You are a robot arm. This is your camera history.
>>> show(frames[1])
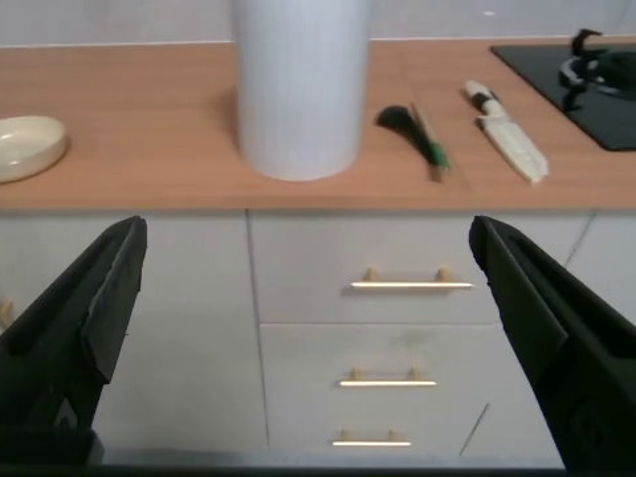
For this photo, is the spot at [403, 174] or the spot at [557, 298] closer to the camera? The spot at [557, 298] is closest.
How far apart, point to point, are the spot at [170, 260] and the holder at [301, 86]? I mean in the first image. ~26.9 cm
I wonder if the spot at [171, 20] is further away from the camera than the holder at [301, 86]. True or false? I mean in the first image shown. true
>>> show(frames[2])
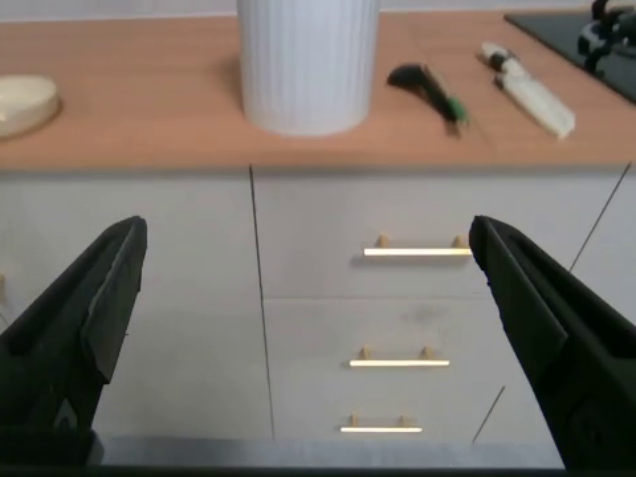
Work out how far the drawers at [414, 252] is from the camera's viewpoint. It's 52.3 cm away.
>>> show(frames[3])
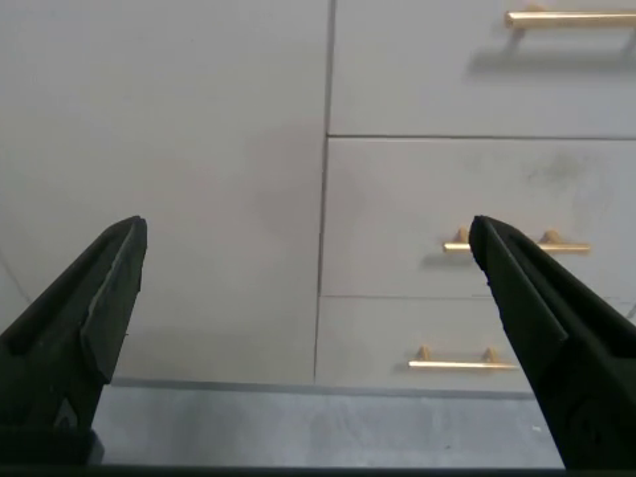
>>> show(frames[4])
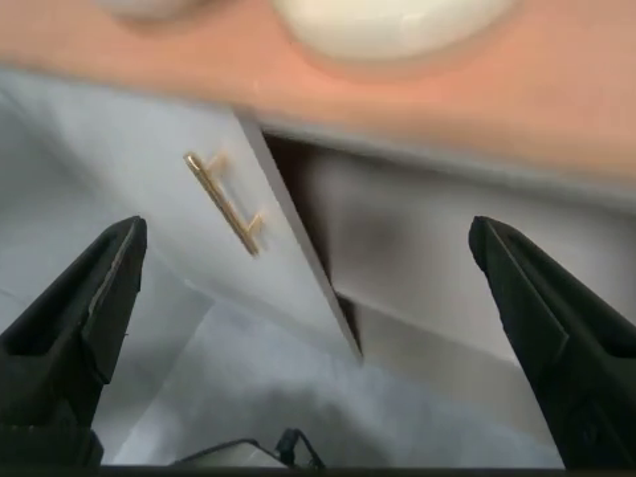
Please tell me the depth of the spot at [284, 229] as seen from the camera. Around 40.3 cm.
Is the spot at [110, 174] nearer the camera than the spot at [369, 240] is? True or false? true
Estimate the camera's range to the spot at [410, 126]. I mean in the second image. Around 47.1 cm.
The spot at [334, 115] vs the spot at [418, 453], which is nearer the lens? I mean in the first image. Looks like the spot at [334, 115].
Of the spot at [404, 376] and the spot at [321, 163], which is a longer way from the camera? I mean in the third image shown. The spot at [404, 376] is further away.
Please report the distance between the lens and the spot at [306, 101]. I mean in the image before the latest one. It's 38.0 cm away.
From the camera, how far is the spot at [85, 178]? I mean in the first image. Around 47.0 cm.
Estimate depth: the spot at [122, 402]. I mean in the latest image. It's 91.3 cm away.
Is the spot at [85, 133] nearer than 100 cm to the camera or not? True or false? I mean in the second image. true
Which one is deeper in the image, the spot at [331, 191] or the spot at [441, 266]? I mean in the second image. The spot at [441, 266] is the more distant one.
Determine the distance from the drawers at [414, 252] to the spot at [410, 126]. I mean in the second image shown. Straight line: 14.6 cm.
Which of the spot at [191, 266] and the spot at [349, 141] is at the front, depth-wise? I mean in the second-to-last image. The spot at [349, 141] sits closer.
